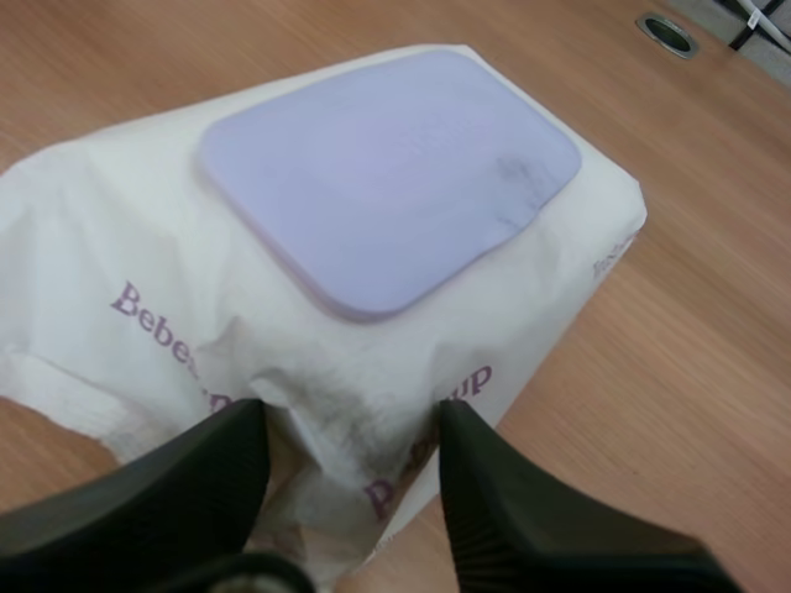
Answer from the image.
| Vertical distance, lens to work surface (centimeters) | 16.1 |
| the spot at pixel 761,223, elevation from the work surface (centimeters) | 0.0 |
